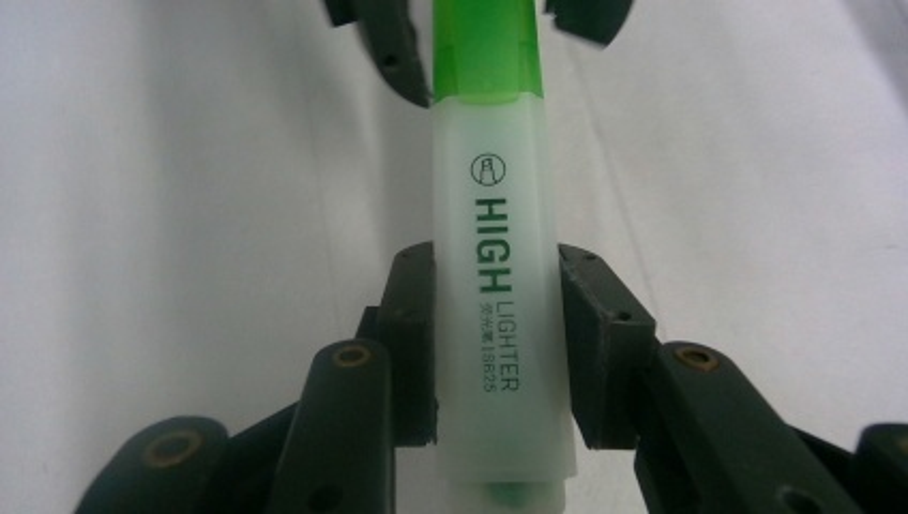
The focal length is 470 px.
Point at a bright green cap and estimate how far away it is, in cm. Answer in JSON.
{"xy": [487, 48], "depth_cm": 8.6}
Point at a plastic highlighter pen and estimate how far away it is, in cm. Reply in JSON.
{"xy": [506, 433], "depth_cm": 7.1}
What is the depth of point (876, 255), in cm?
15.3
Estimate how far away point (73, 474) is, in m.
0.12
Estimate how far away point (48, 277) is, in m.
0.13
